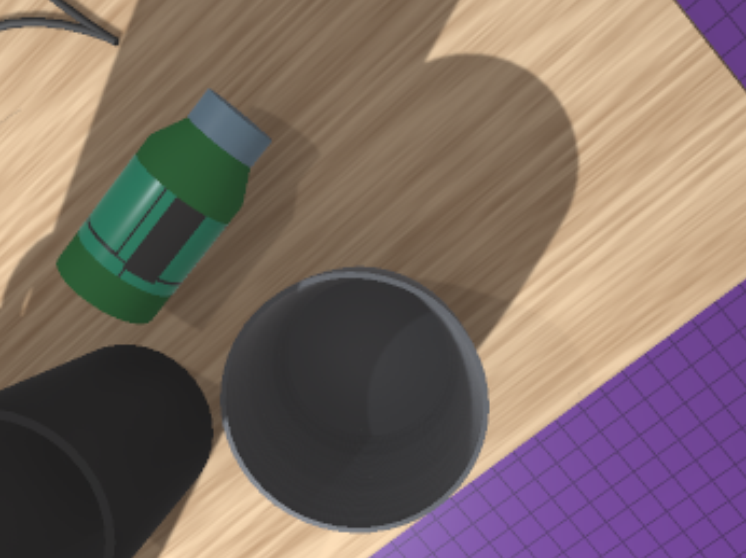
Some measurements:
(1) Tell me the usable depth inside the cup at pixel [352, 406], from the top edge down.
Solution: 0.066 m
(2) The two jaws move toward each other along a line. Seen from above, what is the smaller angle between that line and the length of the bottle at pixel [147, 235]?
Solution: 49°
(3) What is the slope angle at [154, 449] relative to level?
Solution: 90°
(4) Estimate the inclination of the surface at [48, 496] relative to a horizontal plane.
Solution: 90°
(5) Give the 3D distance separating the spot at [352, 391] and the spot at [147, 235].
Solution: 0.104 m
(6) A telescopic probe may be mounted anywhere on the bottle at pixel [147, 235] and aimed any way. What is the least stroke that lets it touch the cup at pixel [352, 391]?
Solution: 0.038 m
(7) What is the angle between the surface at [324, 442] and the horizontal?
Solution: 78°
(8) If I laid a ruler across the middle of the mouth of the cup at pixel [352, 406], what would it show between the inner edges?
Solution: 0.082 m
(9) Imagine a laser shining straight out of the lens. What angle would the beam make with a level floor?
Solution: 83°
